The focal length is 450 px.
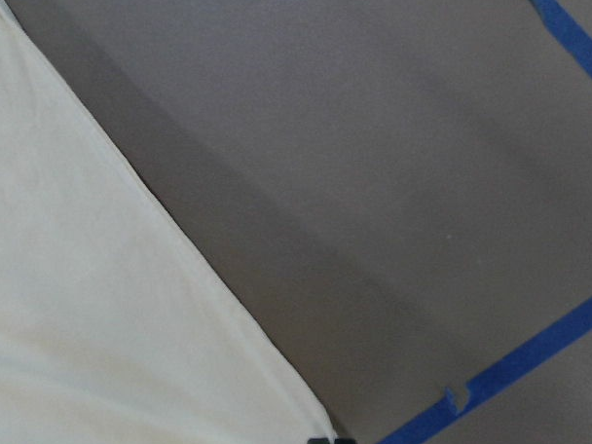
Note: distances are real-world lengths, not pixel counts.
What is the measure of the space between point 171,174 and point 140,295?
58 mm

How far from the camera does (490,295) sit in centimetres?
18.5

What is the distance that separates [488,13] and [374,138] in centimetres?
7.0

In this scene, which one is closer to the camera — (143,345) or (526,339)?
(526,339)

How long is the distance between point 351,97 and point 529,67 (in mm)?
73

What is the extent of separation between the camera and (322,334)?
197mm

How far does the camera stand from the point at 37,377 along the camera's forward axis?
0.213m

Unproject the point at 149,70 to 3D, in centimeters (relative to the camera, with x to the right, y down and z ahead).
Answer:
(-7.1, -7.3, 21.8)

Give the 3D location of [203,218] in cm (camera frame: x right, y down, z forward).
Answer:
(-4.3, -0.2, 20.9)

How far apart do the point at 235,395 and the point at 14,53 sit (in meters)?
0.205

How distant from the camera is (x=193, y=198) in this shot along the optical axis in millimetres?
211

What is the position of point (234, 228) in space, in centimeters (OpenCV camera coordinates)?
(-2.8, 0.3, 20.6)

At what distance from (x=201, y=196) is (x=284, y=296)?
6.1 centimetres

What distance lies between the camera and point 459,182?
0.189 metres

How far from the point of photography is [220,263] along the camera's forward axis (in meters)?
0.207

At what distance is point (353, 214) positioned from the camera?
19.7cm

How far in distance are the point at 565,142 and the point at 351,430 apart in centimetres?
14.9

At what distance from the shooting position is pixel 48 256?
222 millimetres

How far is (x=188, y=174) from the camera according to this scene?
0.694ft
